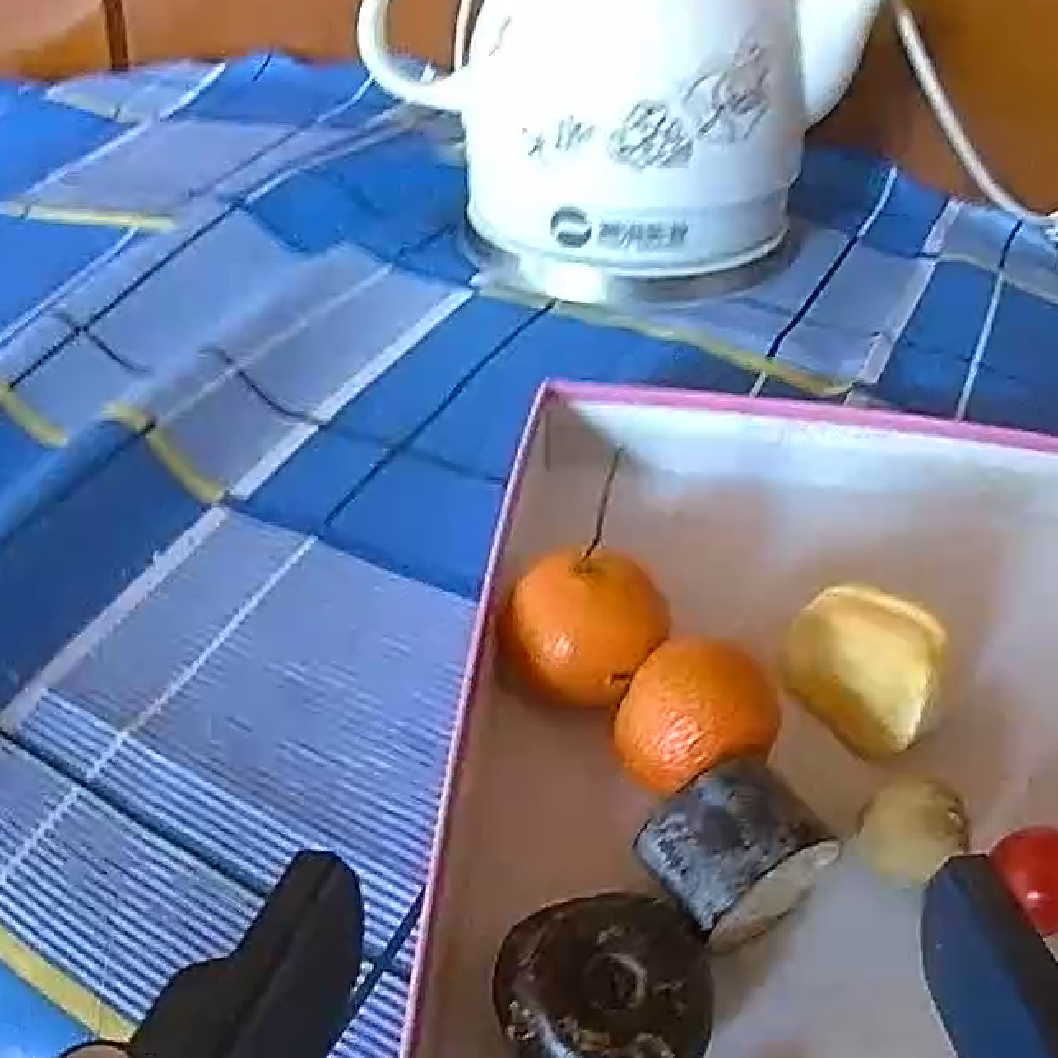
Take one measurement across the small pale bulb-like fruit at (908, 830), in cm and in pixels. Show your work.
True span ≈ 2.6 cm
Opposite edges: (864, 865), (955, 794)
Span in pixels = √((955 − 864)² + (865 − 794)²) = 115 px
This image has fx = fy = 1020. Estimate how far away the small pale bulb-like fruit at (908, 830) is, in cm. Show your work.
Distance = focal length × true span ÷ span in pixels = 1020 × 2.6 ÷ 115 = 23.1 cm
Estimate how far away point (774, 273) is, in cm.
44.6
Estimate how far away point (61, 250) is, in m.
0.436
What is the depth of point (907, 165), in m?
0.532
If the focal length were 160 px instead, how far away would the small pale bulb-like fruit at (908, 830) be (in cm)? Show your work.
Distance = focal length × true span ÷ span in pixels = 160 × 2.6 ÷ 115 = 3.6 cm
